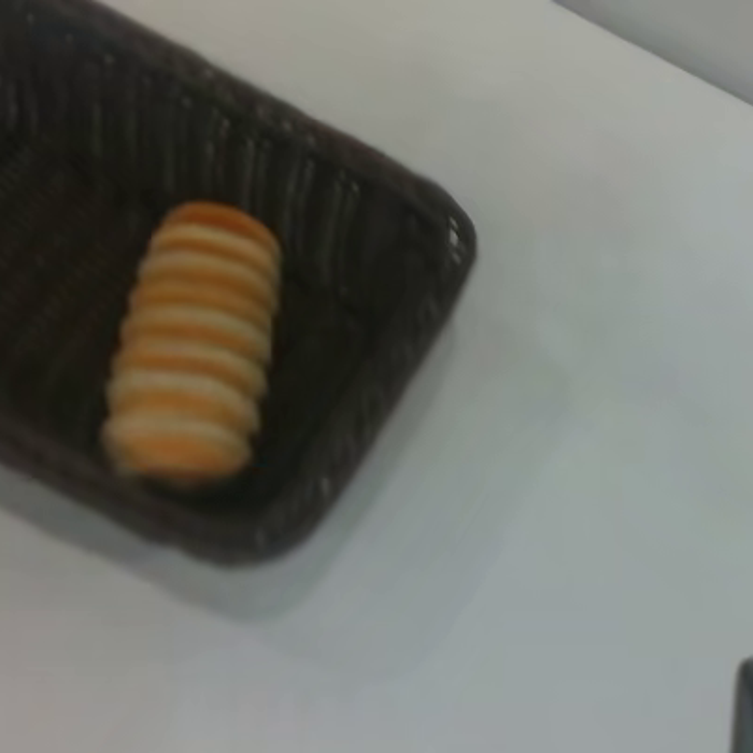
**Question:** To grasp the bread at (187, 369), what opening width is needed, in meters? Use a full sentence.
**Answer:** A grasp on the bread at (187, 369) requires a jaw opening of about 0.064 m.

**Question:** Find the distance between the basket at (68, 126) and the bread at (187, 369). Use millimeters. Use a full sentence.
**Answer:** In the real scene, the basket at (68, 126) and the bread at (187, 369) are separated by 162 mm, point to point.

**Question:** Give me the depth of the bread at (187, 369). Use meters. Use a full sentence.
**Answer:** From the lens, the bread at (187, 369) is about 0.486 m away.

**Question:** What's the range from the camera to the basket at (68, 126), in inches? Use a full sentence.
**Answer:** The basket at (68, 126) sits 21.9 in from the camera.

